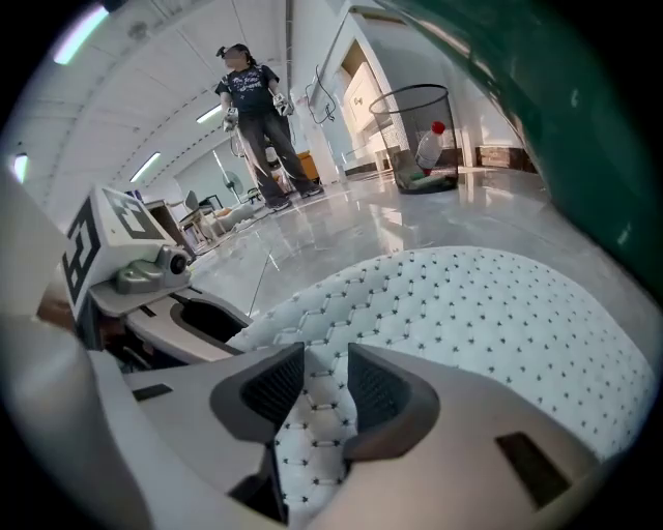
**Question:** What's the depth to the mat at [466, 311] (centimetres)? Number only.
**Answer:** 9.4

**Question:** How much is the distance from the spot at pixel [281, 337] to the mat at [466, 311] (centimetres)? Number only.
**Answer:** 14.2

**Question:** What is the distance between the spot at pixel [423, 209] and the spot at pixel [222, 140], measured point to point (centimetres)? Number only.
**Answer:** 562.6

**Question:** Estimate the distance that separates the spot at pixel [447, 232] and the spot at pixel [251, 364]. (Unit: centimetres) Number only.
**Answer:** 26.1

